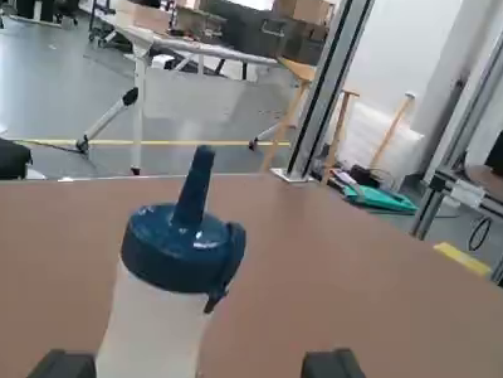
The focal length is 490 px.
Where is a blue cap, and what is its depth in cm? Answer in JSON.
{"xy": [180, 250], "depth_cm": 20.9}
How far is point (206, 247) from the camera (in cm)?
21.5
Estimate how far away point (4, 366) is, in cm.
32.9
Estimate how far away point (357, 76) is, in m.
3.781
